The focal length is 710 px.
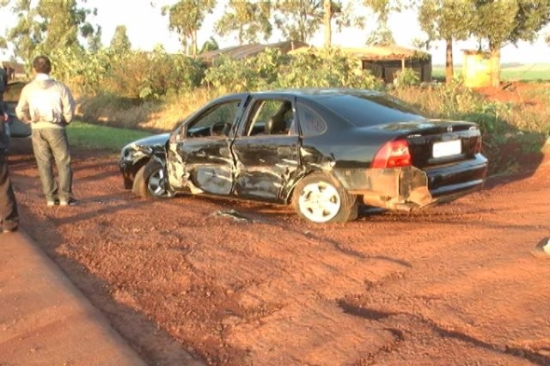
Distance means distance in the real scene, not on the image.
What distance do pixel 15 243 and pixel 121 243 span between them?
0.95 metres

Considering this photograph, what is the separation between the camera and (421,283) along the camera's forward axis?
491 centimetres

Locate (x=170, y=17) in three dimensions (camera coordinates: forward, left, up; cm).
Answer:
(5409, 796, 1261)

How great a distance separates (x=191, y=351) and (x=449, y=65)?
1406 inches

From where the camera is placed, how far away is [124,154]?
9.64 meters

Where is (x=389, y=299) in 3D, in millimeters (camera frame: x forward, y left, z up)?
(4660, -753, -764)

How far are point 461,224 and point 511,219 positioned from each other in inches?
22.9

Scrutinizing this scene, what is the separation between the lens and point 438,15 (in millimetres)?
32000

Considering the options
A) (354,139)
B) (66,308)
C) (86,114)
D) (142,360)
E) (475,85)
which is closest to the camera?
(142,360)

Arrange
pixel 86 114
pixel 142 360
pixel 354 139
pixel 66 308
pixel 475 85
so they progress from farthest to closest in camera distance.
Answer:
pixel 475 85
pixel 86 114
pixel 354 139
pixel 66 308
pixel 142 360

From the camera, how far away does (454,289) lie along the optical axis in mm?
4754

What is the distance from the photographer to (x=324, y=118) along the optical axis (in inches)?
284

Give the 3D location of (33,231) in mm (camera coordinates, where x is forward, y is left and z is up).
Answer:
(6945, 2367, -475)

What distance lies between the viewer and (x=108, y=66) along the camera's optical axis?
100 feet

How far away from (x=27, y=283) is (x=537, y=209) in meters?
5.18

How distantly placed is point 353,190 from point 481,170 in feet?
4.88

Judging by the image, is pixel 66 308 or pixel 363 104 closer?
pixel 66 308

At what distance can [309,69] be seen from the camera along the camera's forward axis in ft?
66.9

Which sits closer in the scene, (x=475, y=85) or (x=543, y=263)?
(x=543, y=263)

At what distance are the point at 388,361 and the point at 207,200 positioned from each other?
560 cm

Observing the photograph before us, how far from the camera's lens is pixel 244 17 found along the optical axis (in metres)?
40.0

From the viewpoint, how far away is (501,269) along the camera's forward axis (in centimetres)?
512

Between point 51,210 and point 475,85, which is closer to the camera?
point 51,210
